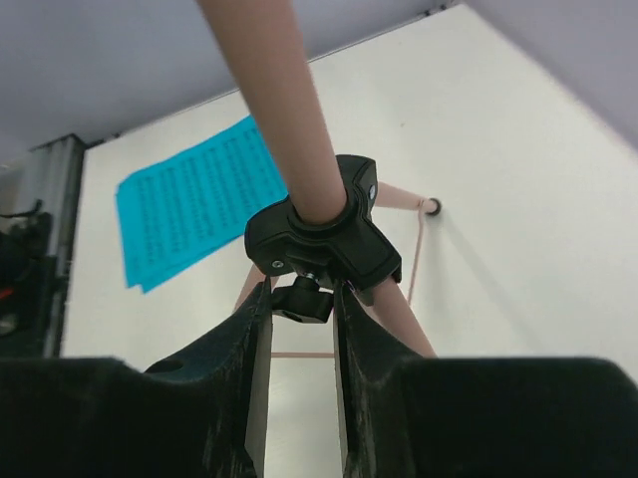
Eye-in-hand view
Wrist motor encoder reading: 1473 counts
> Which is the closer of the two, pixel (179,201) or the black tripod collar @ (319,239)?
black tripod collar @ (319,239)
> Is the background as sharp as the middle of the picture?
No, it is blurrier
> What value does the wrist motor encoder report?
1473 counts
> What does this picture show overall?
A black gripper reaches toward the joint of a stand with pinkish-beige poles on a white surface, with a bright blue flat item behind it.
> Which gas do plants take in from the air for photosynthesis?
Carbon dioxide
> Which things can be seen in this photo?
A tripod-like stand, a bright blue flat item, a white surface, gripper fingers
> Is pixel (363,451) more in the foreground than the small black knob @ (300,300)?
yes
